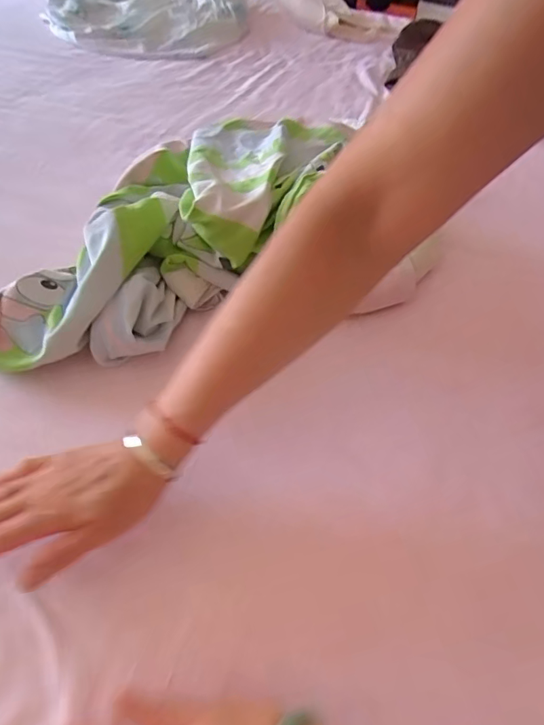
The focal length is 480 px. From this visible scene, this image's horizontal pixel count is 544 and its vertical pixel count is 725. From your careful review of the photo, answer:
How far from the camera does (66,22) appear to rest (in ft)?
3.18

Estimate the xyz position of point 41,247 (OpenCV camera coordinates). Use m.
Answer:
(-0.287, -0.142, 0.600)

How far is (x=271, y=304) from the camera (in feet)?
1.05

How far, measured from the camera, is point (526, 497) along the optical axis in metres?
0.45

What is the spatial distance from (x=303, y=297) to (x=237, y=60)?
2.865 feet

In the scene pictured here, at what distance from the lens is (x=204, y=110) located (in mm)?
849

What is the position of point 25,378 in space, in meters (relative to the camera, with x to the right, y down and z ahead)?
(-0.239, 0.015, 0.463)

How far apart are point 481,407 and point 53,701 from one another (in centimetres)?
46.3

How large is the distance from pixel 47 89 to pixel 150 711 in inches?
36.24

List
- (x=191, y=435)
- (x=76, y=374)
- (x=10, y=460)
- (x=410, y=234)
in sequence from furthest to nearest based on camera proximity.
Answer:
(x=76, y=374)
(x=10, y=460)
(x=191, y=435)
(x=410, y=234)

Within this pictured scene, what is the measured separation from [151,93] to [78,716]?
896 millimetres

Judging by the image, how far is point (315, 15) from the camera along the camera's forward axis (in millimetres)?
1115

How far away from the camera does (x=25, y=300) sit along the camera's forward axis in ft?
1.59

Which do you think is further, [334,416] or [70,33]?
[70,33]

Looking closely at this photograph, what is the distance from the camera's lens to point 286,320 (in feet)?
1.08

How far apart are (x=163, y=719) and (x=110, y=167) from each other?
69.9cm

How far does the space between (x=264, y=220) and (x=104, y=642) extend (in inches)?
15.68

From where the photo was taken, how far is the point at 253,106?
0.89 meters

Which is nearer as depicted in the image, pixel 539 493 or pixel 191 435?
pixel 191 435

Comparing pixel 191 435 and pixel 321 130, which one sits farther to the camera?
pixel 321 130

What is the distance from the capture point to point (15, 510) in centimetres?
33.5

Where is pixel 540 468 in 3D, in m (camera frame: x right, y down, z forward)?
(0.259, 0.103, 0.468)

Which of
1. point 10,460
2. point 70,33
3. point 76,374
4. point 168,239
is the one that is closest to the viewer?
point 10,460
